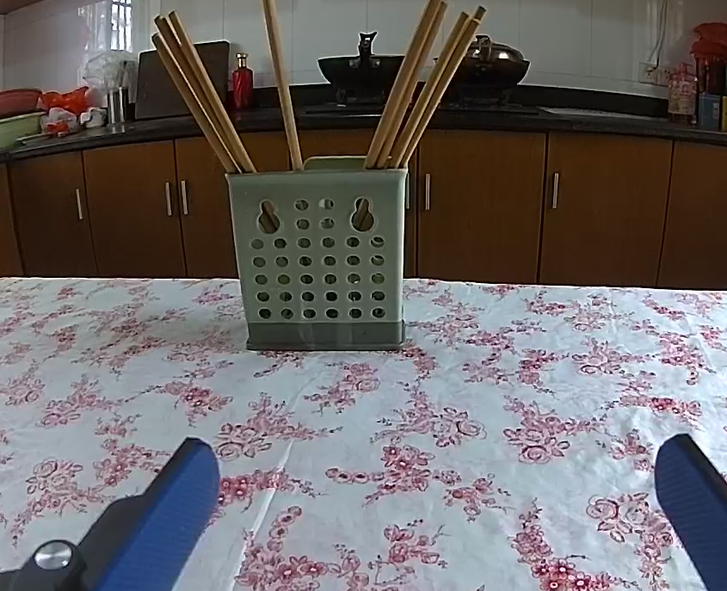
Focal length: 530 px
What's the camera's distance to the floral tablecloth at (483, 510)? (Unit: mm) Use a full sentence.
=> Looking through the camera, the floral tablecloth at (483, 510) is about 247 millimeters away.
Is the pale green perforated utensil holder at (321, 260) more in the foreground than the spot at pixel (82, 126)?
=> Yep.
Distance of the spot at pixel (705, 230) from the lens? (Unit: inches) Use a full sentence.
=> The distance from the camera to the spot at pixel (705, 230) is 57.1 inches.
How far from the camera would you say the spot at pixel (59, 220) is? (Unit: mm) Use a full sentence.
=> The spot at pixel (59, 220) sits 1673 millimeters from the camera.
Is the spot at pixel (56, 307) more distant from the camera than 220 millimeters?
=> Yep.
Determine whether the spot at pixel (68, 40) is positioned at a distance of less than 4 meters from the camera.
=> Yep.
